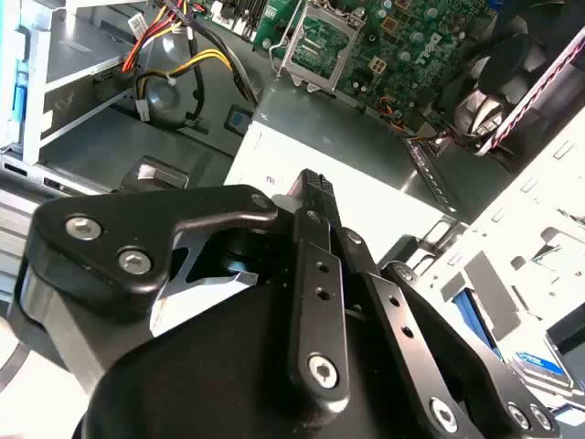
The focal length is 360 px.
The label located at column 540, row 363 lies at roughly 355 millimeters from the camera.
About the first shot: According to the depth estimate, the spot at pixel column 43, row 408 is 409 millimeters from the camera.
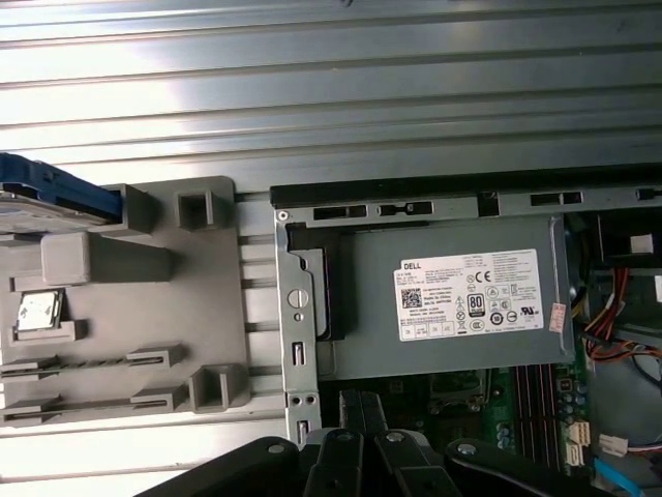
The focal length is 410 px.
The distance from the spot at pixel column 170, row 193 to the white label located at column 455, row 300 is 273 millimeters.
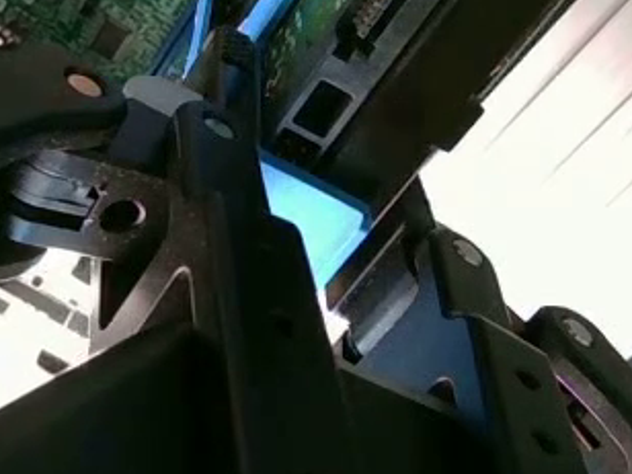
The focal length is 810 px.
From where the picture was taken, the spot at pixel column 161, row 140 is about 116 millimeters away.
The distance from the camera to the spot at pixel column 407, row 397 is 97 millimeters.
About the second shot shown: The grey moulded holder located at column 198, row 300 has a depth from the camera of 365 millimeters.
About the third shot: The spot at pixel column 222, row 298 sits 84 millimeters from the camera.
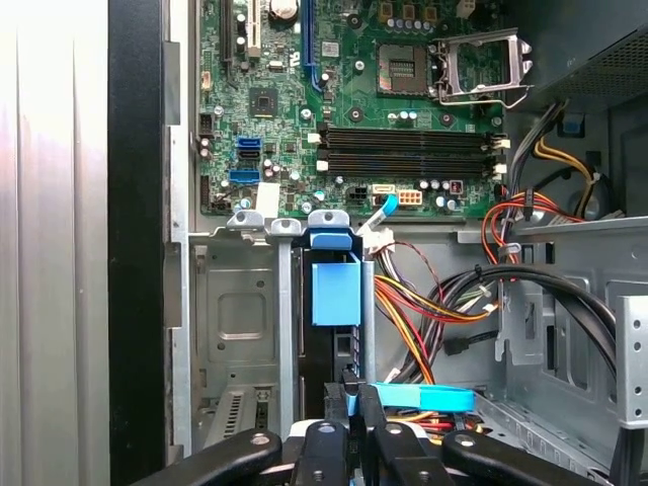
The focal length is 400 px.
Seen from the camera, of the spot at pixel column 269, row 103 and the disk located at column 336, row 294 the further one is the spot at pixel column 269, row 103.
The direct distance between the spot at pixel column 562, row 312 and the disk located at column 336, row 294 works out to 251 millimeters.
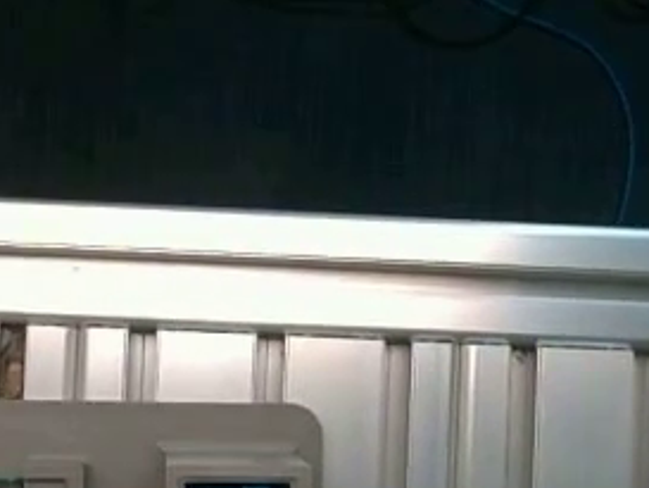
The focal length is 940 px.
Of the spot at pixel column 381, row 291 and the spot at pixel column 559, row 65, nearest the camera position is the spot at pixel column 381, row 291.
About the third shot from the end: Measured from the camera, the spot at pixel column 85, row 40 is 420 millimeters away.
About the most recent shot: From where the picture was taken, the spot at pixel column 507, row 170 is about 1198 millimeters away.
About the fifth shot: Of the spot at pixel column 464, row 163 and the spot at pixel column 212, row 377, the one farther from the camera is the spot at pixel column 464, row 163.
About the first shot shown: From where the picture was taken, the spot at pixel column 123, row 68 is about 271 millimeters away.
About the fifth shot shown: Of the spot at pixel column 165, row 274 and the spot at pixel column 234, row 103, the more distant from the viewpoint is the spot at pixel column 234, row 103.
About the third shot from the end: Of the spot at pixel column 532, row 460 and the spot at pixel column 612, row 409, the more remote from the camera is the spot at pixel column 612, row 409.
